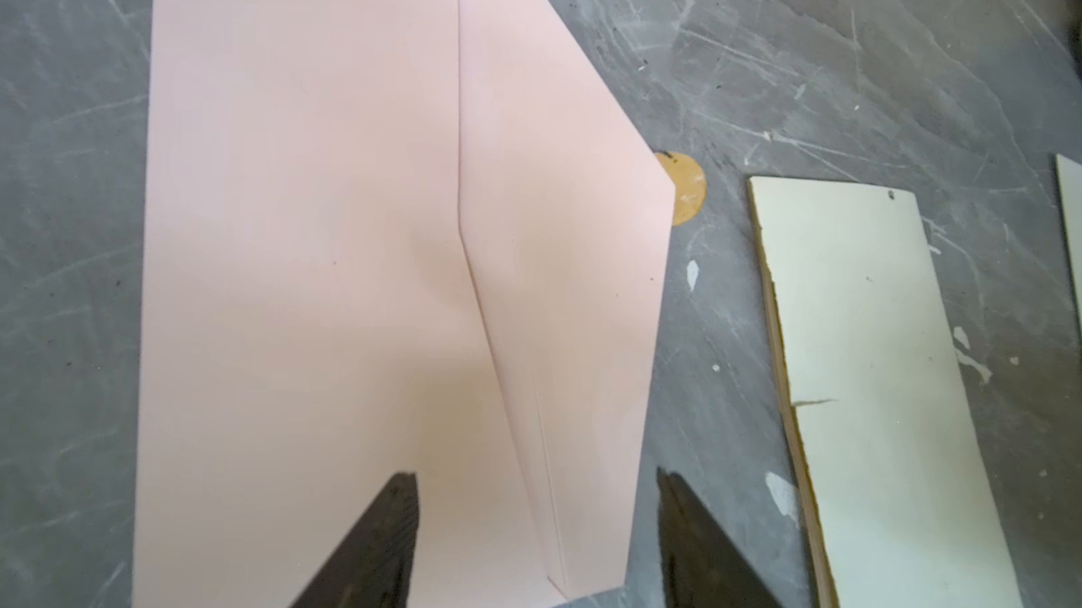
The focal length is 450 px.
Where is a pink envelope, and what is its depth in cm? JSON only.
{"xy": [406, 217], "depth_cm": 15.2}
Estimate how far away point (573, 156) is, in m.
0.165
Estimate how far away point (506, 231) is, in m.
0.159
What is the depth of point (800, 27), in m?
0.227
